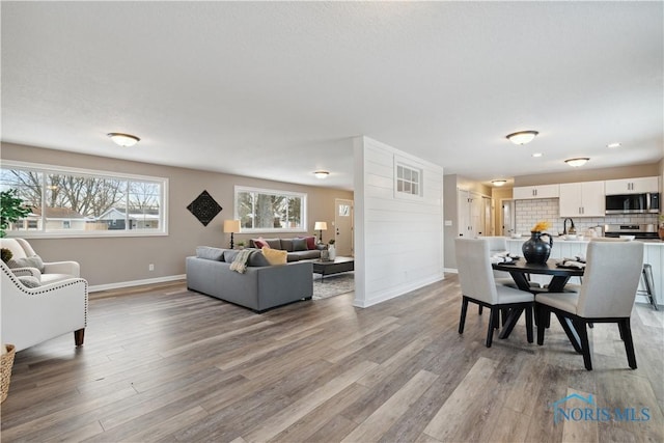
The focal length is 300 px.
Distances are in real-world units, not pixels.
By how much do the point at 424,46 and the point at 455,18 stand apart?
0.98 ft

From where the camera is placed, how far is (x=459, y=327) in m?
3.31

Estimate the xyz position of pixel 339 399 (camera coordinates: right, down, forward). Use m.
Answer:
(0.05, 1.20, 2.00)

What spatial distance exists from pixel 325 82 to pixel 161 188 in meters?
5.04

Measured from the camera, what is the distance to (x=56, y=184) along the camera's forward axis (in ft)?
16.6

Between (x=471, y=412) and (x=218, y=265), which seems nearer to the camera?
(x=471, y=412)

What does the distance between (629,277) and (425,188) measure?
12.4ft

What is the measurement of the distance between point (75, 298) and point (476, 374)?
11.9 feet

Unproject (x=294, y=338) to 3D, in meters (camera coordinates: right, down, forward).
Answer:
(-0.39, 1.22, 3.09)

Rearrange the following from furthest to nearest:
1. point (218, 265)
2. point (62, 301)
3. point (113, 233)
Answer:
point (113, 233), point (218, 265), point (62, 301)

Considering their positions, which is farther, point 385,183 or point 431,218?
point 431,218

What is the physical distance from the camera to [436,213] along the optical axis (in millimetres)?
6375

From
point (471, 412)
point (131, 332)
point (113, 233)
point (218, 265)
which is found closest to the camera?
point (471, 412)

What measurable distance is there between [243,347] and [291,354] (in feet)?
1.69

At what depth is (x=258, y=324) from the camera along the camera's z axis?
3.57 m

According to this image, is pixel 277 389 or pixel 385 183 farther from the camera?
pixel 385 183

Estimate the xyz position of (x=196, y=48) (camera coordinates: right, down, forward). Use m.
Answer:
(-0.97, -1.24, 2.13)

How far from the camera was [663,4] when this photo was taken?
1.68 metres

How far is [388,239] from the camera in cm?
480

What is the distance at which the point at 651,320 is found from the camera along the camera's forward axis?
12.1 feet

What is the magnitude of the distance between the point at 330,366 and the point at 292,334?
0.85m

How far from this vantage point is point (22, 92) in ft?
9.27

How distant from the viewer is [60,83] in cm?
266
